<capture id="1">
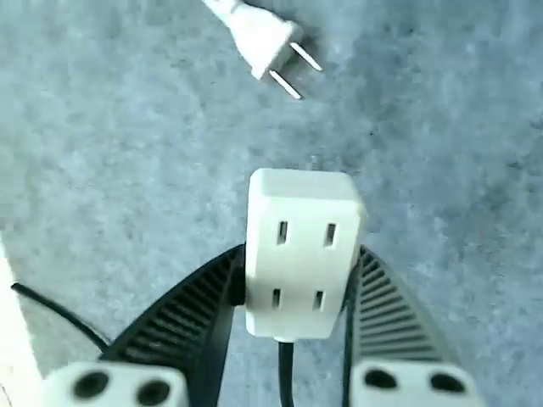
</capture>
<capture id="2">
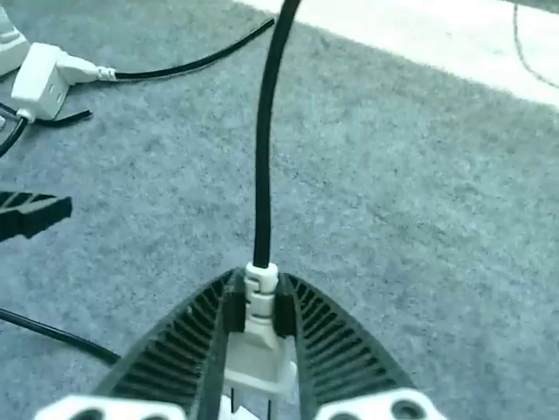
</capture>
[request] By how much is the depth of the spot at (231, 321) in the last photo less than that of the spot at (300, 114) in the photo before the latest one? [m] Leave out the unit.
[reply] 0.051
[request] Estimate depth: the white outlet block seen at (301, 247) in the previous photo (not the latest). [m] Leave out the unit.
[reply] 0.111
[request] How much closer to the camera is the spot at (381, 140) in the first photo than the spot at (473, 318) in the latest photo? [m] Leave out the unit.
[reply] 0.035
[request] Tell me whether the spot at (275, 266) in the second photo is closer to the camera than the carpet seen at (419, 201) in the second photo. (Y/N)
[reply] Y
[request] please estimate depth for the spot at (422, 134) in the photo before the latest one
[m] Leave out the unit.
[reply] 0.152
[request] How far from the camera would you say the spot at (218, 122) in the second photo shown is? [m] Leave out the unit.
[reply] 0.263
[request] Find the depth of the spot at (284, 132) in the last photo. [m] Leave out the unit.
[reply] 0.252
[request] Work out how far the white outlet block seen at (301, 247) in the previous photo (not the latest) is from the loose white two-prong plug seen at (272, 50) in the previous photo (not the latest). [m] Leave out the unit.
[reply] 0.078
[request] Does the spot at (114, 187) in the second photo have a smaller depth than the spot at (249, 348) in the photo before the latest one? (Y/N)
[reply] N
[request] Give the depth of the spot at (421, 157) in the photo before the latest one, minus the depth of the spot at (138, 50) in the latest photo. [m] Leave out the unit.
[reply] -0.146
